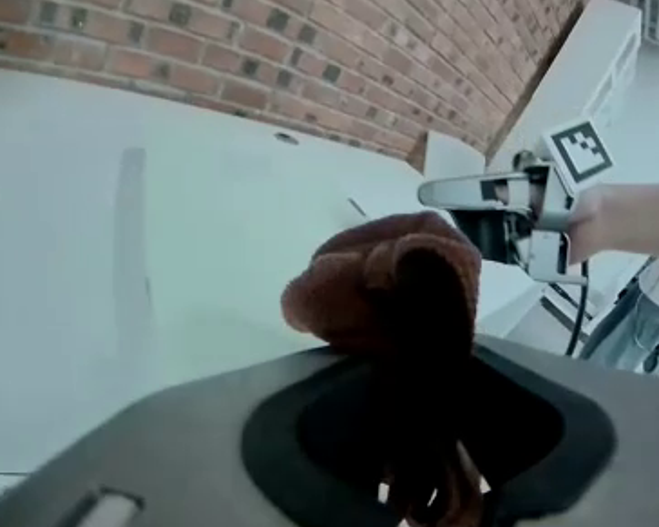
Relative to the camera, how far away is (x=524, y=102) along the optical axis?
959 mm

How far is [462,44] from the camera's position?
64.0 cm

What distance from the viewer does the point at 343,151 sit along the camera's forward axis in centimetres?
71.2

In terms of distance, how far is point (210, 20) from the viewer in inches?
16.94

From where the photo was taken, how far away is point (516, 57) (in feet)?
2.422

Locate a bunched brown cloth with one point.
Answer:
(386, 281)

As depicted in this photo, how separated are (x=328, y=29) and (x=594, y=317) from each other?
1.460m

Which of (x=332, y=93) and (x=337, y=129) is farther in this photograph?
(x=337, y=129)

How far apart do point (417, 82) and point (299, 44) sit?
40.4cm

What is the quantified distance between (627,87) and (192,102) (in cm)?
224.9

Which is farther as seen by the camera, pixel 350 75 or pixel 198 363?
pixel 350 75

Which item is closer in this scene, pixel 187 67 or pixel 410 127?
pixel 187 67

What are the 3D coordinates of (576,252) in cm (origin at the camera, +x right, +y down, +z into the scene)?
(22.6, 0.1, 18.7)

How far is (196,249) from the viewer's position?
0.999 feet

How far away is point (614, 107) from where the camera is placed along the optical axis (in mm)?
879

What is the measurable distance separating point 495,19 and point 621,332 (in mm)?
1280

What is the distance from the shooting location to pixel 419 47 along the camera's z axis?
0.616 meters

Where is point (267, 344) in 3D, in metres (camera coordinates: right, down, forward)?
(-0.056, 0.071, 0.252)
